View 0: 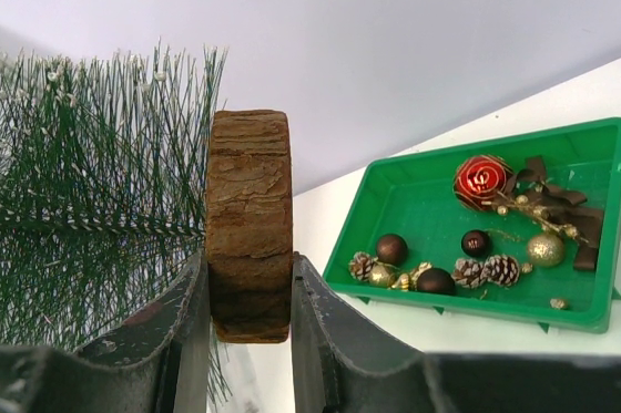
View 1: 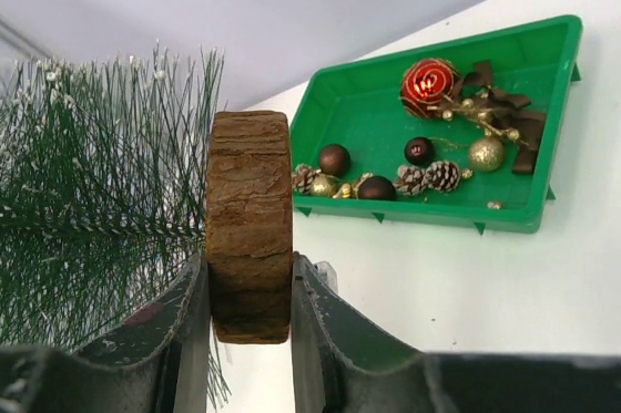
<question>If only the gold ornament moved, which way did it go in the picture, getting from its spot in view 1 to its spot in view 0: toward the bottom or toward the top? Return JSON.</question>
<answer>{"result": "toward the bottom"}</answer>
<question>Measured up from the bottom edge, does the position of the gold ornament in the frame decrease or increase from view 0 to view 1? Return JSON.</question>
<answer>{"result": "increase"}</answer>
